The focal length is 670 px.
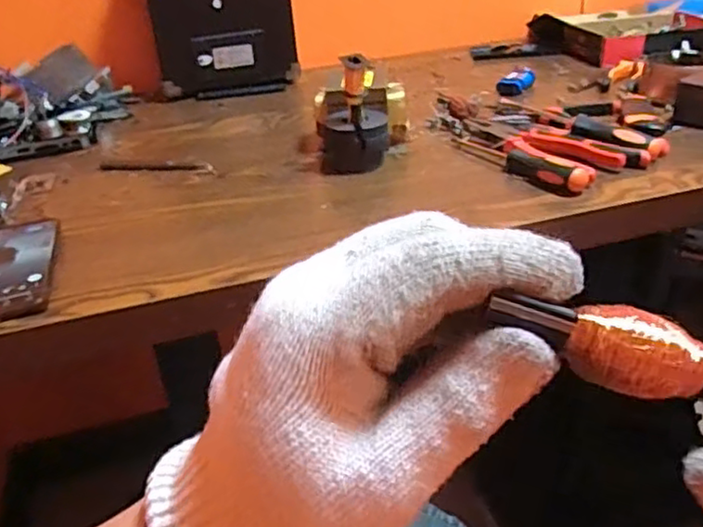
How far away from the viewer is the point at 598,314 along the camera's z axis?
0.189 m

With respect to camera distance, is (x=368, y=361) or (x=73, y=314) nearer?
(x=368, y=361)

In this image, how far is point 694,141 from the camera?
0.739 metres

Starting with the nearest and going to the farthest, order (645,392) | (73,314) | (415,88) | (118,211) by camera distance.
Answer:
(645,392) → (73,314) → (118,211) → (415,88)

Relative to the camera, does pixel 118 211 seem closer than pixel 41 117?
Yes

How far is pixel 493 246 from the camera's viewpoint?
0.615 ft

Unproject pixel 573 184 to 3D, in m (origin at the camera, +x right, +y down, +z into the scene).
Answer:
(0.204, -0.073, 0.616)

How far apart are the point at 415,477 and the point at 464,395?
0.028 m

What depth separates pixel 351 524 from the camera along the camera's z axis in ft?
0.633

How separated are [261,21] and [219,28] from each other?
6.1cm

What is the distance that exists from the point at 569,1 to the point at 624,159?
0.660 metres

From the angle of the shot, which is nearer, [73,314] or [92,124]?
[73,314]

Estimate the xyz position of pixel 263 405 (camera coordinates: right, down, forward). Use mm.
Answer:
(-25, 40, 188)

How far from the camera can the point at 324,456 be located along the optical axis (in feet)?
0.621

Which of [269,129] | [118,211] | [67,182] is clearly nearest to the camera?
[118,211]

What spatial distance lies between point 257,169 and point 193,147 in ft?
0.343

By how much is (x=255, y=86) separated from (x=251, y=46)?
2.27 inches

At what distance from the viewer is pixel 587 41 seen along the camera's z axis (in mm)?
1016

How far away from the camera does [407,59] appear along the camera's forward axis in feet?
3.581

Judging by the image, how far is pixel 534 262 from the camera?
0.188 metres

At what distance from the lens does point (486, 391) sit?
0.189m

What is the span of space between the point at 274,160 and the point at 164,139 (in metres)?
0.167

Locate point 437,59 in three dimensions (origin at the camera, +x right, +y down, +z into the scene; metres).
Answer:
(0.139, -0.329, 1.083)
